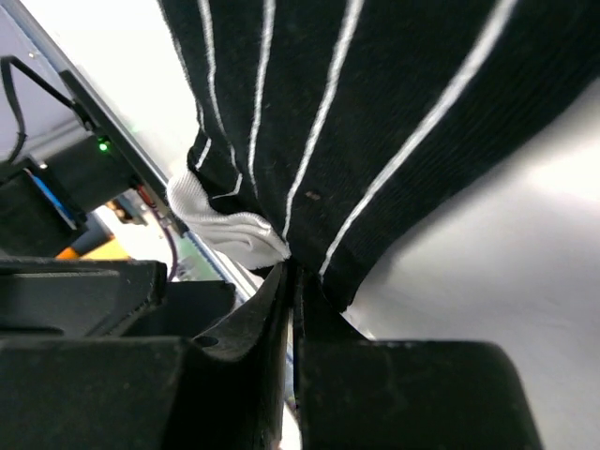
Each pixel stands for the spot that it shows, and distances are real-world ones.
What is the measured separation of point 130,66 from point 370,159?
0.573 feet

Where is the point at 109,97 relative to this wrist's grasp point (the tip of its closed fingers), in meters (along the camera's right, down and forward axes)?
(-0.152, -0.119, 0.141)

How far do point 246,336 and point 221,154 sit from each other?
8.0 cm

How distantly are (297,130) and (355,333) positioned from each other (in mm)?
49

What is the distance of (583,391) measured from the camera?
70 mm

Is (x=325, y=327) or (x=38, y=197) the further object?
(x=38, y=197)

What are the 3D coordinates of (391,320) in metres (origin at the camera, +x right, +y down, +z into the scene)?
(0.027, 0.031, 0.119)

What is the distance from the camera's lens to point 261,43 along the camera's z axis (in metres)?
0.080

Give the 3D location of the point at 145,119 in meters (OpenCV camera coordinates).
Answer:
(-0.105, -0.067, 0.238)

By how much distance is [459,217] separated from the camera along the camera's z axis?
0.067 metres

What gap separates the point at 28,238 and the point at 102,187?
7.4cm

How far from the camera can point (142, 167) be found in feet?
1.109

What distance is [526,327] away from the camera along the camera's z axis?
0.231ft

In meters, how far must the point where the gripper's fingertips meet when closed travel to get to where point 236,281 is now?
0.187

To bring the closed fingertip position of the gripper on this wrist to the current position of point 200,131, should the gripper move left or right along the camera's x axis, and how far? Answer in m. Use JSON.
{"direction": "left", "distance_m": 0.036}

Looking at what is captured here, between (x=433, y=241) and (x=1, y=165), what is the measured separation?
365 millimetres

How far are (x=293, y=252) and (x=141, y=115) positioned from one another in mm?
174

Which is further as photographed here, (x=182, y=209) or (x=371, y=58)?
(x=182, y=209)

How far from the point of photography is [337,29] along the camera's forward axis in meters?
0.062

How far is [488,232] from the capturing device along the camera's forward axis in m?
0.062

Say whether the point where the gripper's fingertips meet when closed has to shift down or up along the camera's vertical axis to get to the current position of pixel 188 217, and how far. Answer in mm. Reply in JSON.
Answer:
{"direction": "up", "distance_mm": 21}

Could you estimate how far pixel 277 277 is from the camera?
12.0 centimetres

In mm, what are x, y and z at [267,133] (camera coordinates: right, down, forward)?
(-11, -24, 100)

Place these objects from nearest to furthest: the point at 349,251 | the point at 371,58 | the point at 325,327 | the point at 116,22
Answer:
the point at 371,58 < the point at 325,327 < the point at 349,251 < the point at 116,22

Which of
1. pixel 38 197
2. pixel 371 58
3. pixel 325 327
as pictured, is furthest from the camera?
pixel 38 197

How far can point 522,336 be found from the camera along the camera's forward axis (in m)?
0.073

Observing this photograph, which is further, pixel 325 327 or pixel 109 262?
pixel 109 262
